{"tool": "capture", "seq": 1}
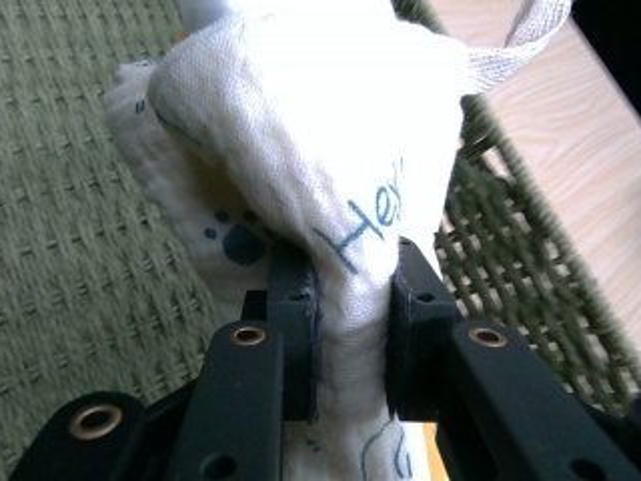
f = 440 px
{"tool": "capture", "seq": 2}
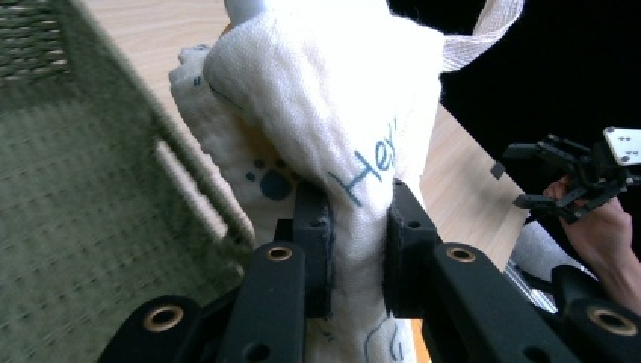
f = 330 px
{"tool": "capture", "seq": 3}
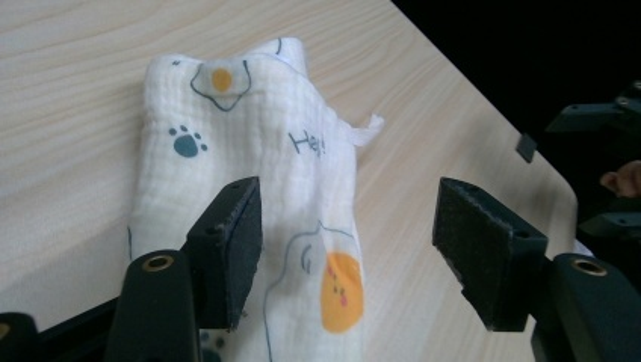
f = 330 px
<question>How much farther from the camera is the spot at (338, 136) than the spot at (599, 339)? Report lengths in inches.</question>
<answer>~5.3 inches</answer>
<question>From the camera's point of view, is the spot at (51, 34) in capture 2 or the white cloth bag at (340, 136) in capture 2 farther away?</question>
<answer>the spot at (51, 34) in capture 2</answer>
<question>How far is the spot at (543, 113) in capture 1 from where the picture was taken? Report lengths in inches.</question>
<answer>~18.5 inches</answer>
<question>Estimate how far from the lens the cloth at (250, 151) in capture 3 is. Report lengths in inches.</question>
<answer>~5.8 inches</answer>
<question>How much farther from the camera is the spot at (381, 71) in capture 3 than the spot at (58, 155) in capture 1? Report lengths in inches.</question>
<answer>3.7 inches</answer>
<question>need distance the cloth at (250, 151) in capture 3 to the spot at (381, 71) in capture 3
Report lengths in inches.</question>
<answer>~7.9 inches</answer>
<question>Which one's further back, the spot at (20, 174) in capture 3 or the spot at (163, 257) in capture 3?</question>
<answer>the spot at (20, 174) in capture 3</answer>
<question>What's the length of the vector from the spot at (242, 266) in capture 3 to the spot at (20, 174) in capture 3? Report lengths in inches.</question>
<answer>~4.6 inches</answer>
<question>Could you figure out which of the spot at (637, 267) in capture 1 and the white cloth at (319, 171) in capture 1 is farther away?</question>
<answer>the spot at (637, 267) in capture 1</answer>
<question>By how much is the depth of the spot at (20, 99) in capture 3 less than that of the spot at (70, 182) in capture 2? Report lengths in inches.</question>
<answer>4.6 inches</answer>
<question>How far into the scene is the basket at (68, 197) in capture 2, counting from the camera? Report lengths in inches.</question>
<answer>~10.1 inches</answer>
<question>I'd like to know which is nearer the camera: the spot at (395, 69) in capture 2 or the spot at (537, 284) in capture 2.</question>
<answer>the spot at (395, 69) in capture 2</answer>
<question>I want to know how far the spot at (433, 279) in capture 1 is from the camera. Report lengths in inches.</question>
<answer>~3.3 inches</answer>
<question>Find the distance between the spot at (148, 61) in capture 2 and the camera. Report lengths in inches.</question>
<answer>~14.4 inches</answer>
